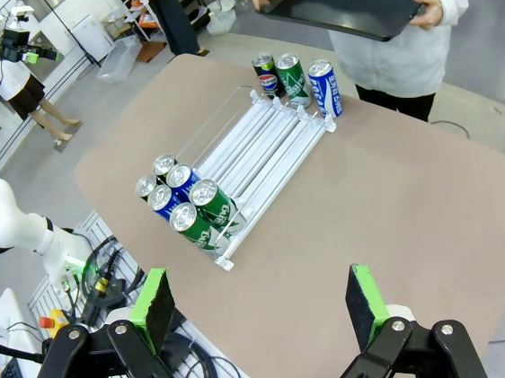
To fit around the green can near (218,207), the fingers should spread 5 centimeters.
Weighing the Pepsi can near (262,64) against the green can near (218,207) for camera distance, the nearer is the green can.
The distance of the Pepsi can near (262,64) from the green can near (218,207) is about 36 centimeters.
